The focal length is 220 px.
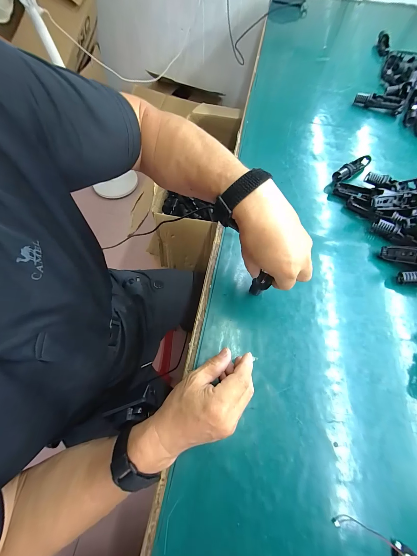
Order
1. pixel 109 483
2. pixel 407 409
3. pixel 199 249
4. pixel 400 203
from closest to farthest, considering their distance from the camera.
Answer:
pixel 109 483
pixel 407 409
pixel 400 203
pixel 199 249

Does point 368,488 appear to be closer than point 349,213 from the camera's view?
Yes

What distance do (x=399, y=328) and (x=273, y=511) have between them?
32.4cm

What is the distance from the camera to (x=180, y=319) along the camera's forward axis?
23.71 inches

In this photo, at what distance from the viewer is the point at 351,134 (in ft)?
1.920

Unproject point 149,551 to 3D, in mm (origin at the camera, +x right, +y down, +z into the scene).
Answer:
(-66, 306, 247)

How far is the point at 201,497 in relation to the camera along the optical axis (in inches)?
10.59

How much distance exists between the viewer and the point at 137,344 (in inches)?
19.81

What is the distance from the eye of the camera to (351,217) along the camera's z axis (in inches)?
18.56

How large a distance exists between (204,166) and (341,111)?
64.3cm

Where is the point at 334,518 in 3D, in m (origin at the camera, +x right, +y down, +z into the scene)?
(0.150, 0.287, 0.263)

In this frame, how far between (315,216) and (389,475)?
42.5cm

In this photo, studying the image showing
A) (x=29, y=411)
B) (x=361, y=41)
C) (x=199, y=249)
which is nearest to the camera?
(x=29, y=411)

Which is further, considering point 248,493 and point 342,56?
point 342,56

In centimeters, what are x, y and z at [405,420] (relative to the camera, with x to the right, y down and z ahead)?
(27.5, 20.0, 30.9)

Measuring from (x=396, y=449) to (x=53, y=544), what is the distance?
42.1cm

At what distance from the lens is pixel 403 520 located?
0.266m

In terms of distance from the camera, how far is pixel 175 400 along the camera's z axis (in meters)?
0.259

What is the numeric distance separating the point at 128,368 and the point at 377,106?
0.958m

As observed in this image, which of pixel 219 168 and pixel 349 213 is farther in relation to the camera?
pixel 349 213

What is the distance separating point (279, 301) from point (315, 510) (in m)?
0.267

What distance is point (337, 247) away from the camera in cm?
42.4

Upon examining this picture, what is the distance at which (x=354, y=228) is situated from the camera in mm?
460
